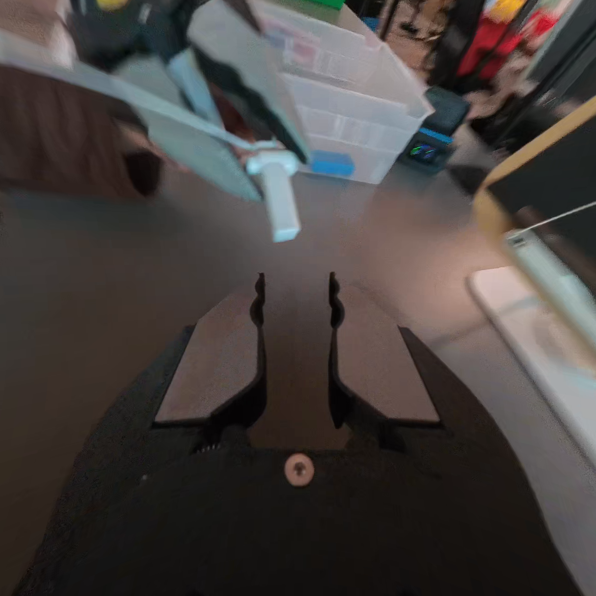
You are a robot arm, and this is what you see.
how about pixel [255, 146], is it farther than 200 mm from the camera Nope.
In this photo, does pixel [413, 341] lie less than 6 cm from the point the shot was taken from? Nope.
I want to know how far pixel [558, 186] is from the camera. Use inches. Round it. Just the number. 8
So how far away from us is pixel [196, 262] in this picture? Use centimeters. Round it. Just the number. 23
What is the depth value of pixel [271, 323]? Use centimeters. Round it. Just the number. 22
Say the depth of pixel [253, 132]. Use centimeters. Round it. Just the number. 16
